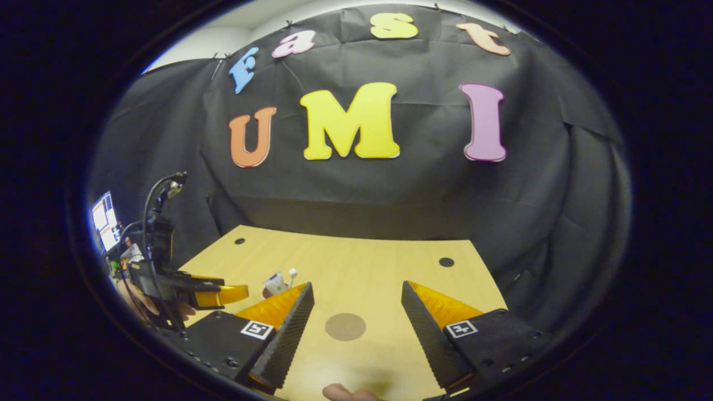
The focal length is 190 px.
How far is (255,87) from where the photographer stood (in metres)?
0.639

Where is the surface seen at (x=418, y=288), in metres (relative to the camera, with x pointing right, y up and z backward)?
(0.048, -0.076, -0.120)

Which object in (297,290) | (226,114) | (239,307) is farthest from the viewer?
(226,114)

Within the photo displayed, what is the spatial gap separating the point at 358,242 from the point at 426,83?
71.1 cm

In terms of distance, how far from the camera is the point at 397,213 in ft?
2.106

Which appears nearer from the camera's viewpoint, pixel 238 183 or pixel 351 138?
pixel 351 138

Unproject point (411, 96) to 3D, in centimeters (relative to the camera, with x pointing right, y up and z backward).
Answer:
(18.2, 40.0, -50.5)

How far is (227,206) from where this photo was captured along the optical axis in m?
0.870

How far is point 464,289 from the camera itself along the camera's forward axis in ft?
1.271

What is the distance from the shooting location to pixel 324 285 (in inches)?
18.18

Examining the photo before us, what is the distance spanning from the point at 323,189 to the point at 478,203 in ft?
1.914

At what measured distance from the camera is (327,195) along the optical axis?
0.696 m

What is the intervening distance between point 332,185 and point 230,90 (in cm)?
90.5

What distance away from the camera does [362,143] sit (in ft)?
2.012

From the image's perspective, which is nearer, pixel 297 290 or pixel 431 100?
pixel 297 290

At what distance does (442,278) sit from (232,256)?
0.752 m

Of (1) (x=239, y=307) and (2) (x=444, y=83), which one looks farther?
(2) (x=444, y=83)

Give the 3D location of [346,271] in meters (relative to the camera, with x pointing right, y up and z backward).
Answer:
(-0.031, -0.245, -0.525)

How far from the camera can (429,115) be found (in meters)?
0.507

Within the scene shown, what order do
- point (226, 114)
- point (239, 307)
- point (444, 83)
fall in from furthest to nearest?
point (226, 114) → point (444, 83) → point (239, 307)

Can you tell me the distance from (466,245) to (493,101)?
612mm

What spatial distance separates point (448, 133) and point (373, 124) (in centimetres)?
25.4

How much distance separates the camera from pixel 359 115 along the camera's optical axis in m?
0.582
